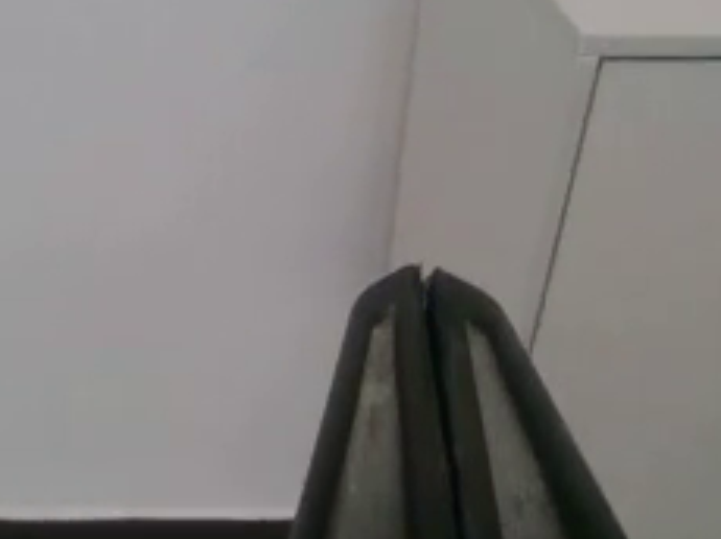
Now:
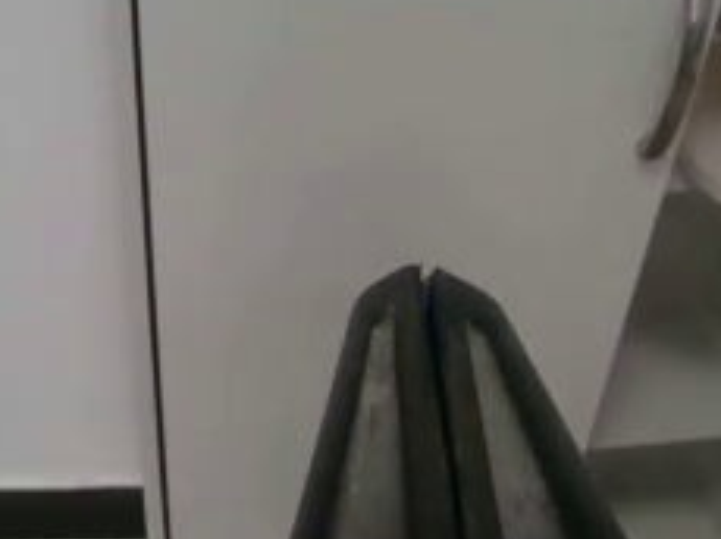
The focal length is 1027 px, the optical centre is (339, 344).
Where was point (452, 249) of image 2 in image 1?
out of view
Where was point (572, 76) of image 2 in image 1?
out of view
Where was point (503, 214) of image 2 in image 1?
out of view
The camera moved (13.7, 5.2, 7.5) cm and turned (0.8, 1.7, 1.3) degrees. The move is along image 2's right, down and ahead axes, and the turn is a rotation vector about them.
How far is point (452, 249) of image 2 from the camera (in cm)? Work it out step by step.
Same point in image 1: out of view, so can't triangulate
Estimated depth ≈ 39.3 cm
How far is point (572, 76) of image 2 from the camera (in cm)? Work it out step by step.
Same point in image 1: out of view, so can't triangulate
Estimated depth ≈ 35.8 cm
